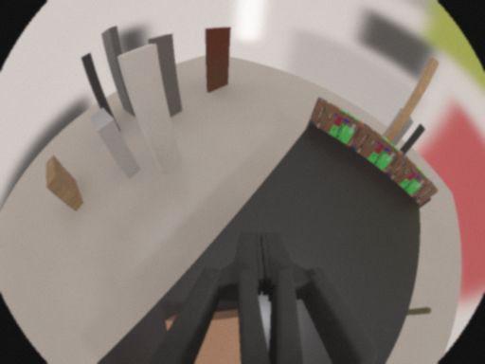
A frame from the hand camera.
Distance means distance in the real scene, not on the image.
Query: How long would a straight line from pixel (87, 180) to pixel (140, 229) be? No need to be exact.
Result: Close to 113 centimetres.
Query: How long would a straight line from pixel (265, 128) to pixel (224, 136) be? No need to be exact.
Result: Close to 56 centimetres.
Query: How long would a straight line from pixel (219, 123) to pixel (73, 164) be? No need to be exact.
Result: Close to 233 centimetres.
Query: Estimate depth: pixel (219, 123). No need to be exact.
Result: I'd estimate 206 centimetres.
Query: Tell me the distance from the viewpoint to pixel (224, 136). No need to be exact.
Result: Close to 192 centimetres.
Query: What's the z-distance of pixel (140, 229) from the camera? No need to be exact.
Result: Around 122 centimetres.
